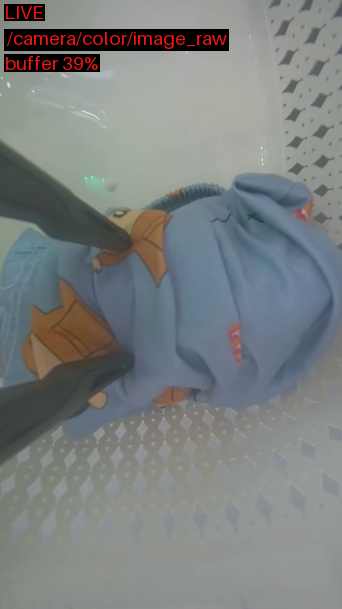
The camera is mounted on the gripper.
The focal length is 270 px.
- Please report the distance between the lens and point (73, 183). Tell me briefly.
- It's roughly 15.3 cm from the lens.
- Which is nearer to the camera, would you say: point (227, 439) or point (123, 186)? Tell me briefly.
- Closer: point (227, 439)
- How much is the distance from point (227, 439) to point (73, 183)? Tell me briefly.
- About 16.0 cm apart.
